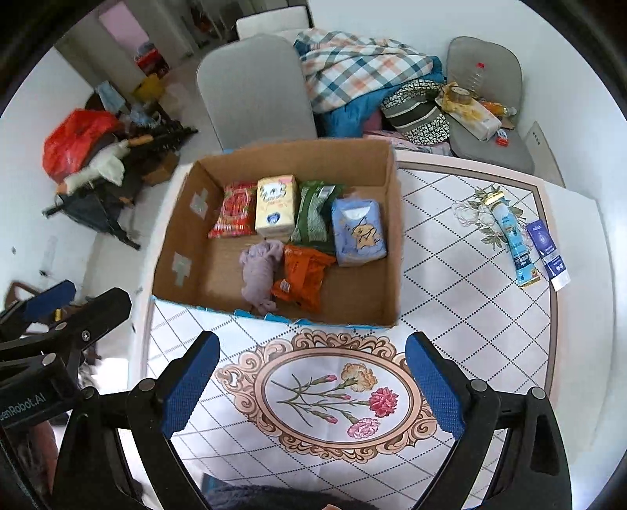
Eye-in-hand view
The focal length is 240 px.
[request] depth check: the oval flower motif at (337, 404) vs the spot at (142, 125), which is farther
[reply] The spot at (142, 125) is the farther one.
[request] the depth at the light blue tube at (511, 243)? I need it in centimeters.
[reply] It's roughly 30.5 cm from the lens.
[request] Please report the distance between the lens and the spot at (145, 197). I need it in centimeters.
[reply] Maybe 158.9 cm.
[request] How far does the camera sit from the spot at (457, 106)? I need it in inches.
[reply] Roughly 26.6 in from the viewpoint.
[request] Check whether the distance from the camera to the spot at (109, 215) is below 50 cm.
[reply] No.
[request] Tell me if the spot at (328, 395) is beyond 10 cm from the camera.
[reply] Yes.
